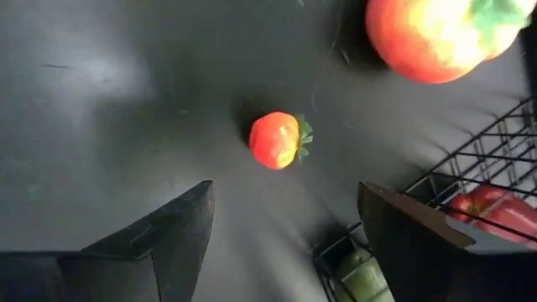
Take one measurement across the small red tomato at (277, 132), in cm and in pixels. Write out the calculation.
Real size ≈ 3.0 cm
Edge pixels: (269, 113), (291, 161)
Size in the image = √((291 - 269)² + (161 - 113)²) = 53 px
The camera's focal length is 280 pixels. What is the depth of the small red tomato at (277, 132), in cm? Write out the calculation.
Depth = focal length × real size / size in the image = 280 × 3.0 / 53 = 15.8 cm
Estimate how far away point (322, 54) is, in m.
0.18
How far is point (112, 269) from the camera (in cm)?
4.7
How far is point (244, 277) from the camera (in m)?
0.20
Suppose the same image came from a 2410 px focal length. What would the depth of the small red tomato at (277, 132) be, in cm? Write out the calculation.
Depth = focal length × real size / size in the image = 2410 × 3.0 / 53 = 136.4 cm
